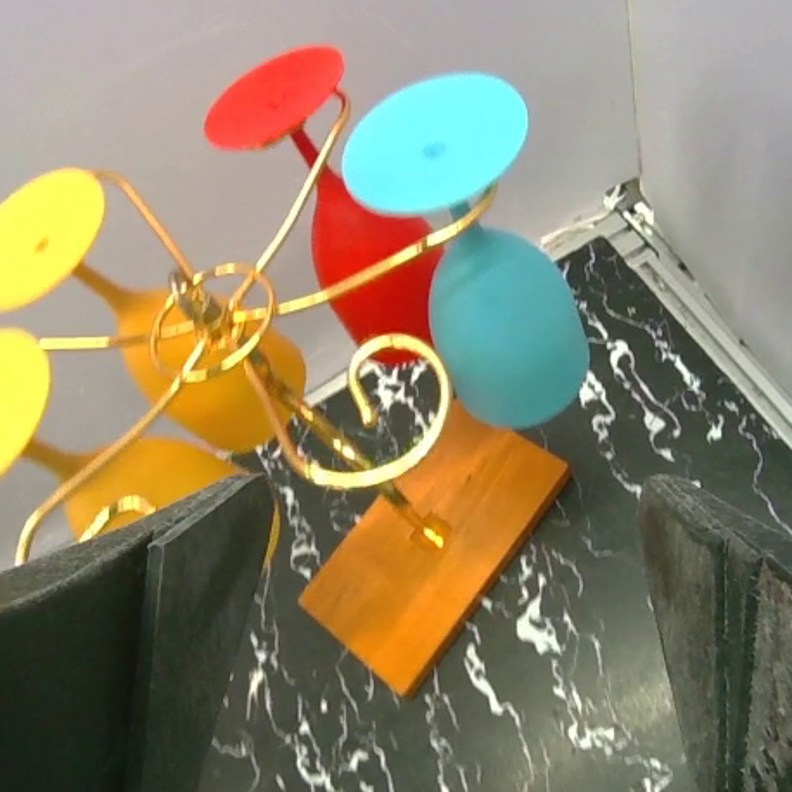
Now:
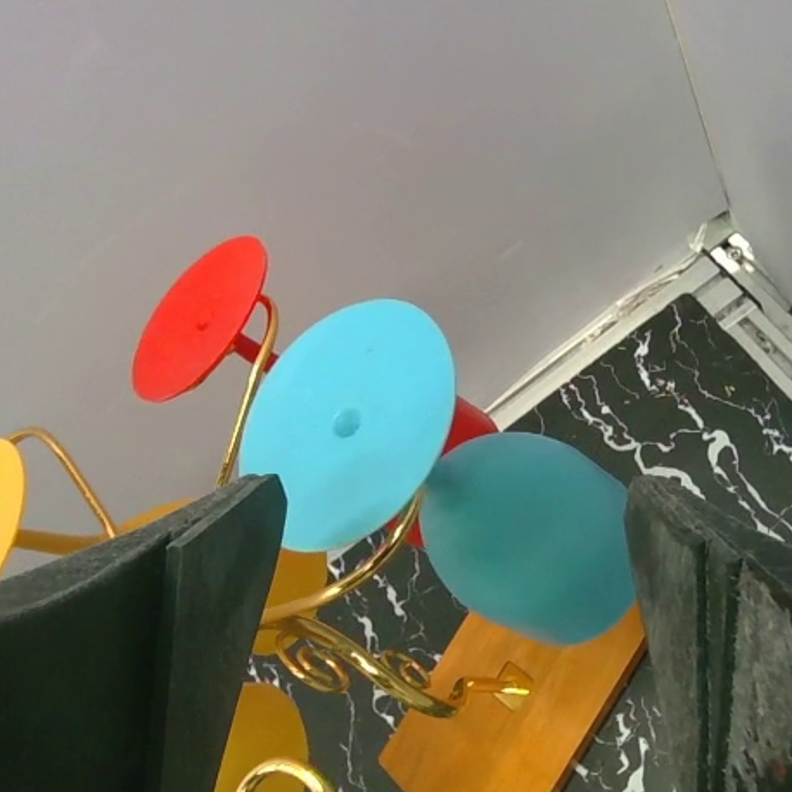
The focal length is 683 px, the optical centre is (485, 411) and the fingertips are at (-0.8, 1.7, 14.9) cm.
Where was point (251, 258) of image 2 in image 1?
[328, 62]
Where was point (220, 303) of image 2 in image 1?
[293, 92]
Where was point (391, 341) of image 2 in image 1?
[471, 103]
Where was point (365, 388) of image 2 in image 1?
[448, 130]
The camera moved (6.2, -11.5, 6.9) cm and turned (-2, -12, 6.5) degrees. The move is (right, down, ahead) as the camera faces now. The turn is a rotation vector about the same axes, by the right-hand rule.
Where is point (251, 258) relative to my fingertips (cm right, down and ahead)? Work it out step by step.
In image 1: (328, 62)
Lens distortion: small
Corrected for the turn = (328, 62) rotated by (2, 12, -6.5) degrees = (433, 55)
Shift in y = 55 - 258 = -203 px
Pixels from centre = 55 - 411 = -356 px
Depth = (focal length * move down - pixels from centre * move ahead) / shift = (683 * (-11.5) - (-356) * 6.9) / (-203) = (-7854.5 - (-2456.4)) / (-203) = -5398.1 / (-203) = 26.6 cm
Right of the camera = (x - centre x) * depth / focal length = (251 - 485) * 26.6 / 683 = -9.1 cm
Down from the camera = (y - centre y) * depth / focal length = (258 - 411) * 26.6 / 683 = -6.0 cm
From the fingertips = (right, down, depth) - fingertips = (-9.1, -6.0, 26.6) - (-0.8, 1.7, 14.9) = (-8.3, -7.7, 11.7) cm
Would the fingertips close on that exact spot? no
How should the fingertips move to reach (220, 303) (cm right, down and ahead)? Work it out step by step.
In image 1: (293, 92)
Lens distortion: small
Corrected for the turn = (293, 92) rotated by (2, 12, -6.5) degrees = (404, 92)
Shift in y = 92 - 303 = -211 px
Pixels from centre = 92 - 411 = -319 px
Depth = (focal length * move down - pixels from centre * move ahead) / shift = (683 * (-11.5) - (-319) * 6.9) / (-211) = (-7854.5 - (-2201.1)) / (-211) = -5653.4 / (-211) = 26.8 cm
Right of the camera = (x - centre x) * depth / focal length = (220 - 485) * 26.8 / 683 = -10.4 cm
Down from the camera = (y - centre y) * depth / focal length = (303 - 411) * 26.8 / 683 = -4.2 cm
From the fingertips = (right, down, depth) - fingertips = (-10.4, -4.2, 26.8) - (-0.8, 1.7, 14.9) = (-9.6, -5.9, 11.9) cm
Would the fingertips close on that exact spot? no
